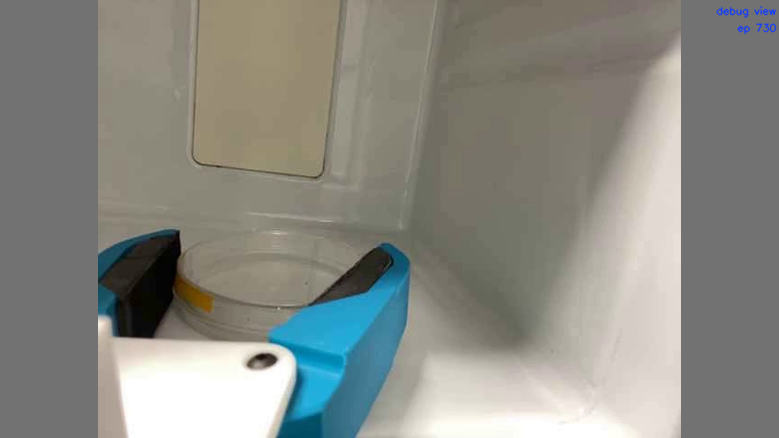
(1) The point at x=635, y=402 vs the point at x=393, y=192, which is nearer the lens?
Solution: the point at x=635, y=402
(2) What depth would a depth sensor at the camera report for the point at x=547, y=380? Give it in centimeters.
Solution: approximately 16 cm
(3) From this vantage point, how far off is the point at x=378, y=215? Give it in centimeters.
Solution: approximately 31 cm
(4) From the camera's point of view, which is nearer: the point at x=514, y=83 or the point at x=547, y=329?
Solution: the point at x=547, y=329
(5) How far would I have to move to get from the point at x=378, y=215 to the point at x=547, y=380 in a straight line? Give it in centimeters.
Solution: approximately 18 cm
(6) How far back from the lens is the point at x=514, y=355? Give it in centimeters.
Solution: approximately 17 cm
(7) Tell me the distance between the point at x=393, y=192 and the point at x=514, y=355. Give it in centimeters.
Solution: approximately 17 cm
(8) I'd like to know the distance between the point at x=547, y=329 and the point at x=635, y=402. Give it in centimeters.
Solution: approximately 4 cm
